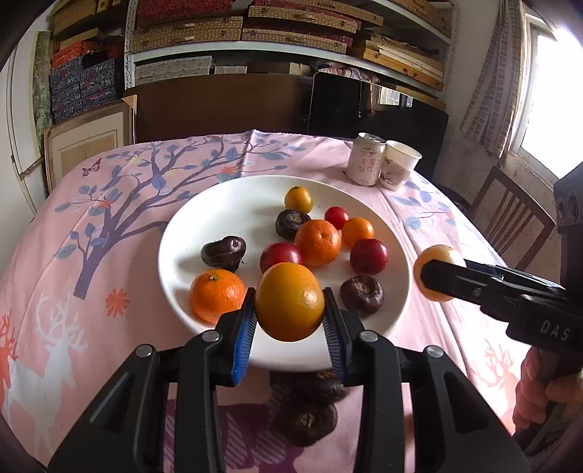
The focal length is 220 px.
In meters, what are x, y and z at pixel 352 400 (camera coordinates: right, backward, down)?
(0.052, -0.142, 0.131)

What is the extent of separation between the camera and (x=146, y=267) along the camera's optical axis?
20.6cm

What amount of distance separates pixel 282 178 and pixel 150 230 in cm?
19.3

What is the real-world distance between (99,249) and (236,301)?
0.695 feet

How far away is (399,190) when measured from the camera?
0.400m

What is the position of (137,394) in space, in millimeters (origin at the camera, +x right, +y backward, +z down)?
(-45, -43, 46)

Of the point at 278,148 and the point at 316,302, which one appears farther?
the point at 278,148

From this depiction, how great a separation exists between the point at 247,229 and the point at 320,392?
19.3 centimetres

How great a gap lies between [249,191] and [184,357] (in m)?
0.254

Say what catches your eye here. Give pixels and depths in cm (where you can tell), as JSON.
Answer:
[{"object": "white plate", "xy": [204, 218], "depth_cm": 25.1}, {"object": "wooden chair", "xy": [510, 218]}, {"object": "drink can", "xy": [365, 159], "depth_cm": 36.2}, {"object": "paper cup", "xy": [399, 166], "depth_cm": 36.0}, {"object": "orange fruit", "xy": [290, 301], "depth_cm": 9.6}]

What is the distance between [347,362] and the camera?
68 mm

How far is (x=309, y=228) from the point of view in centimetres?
21.4

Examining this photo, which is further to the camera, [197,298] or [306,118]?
[306,118]

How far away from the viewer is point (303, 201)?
27.2 cm

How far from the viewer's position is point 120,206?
0.272 meters

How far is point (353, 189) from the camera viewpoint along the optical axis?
1.246ft

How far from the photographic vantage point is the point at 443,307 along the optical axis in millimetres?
213

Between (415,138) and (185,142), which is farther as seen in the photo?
(415,138)
